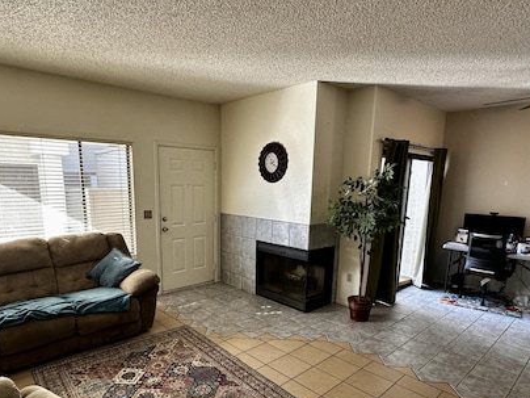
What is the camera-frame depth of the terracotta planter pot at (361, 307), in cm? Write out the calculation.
Opposite edges: (360, 295), (360, 322)
Real size parallel to the image plane ~ 29.4 cm
Size in the image = 322 - 295 = 27 px
Focal length ~ 350 px
Depth = focal length * real size / size in the image = 350 * 29.4 / 27 = 381.1 cm
